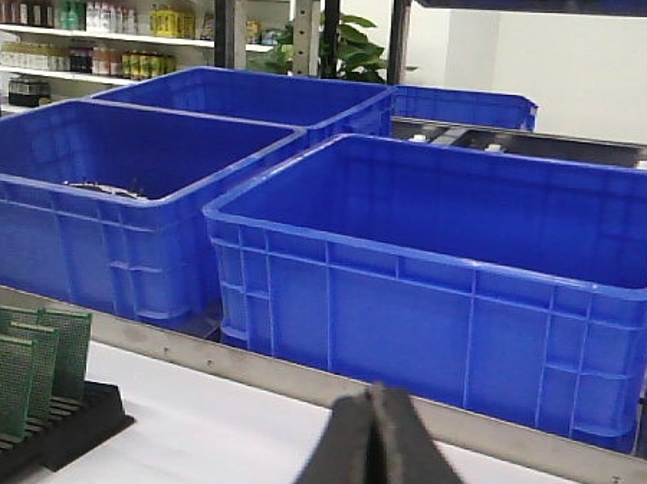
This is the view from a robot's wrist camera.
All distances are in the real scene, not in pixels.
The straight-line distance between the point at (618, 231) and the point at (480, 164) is 18.0 centimeters.
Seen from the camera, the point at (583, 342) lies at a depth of 55.8 centimeters.
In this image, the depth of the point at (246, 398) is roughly 70.7 centimeters.
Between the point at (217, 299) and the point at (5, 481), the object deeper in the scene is the point at (217, 299).
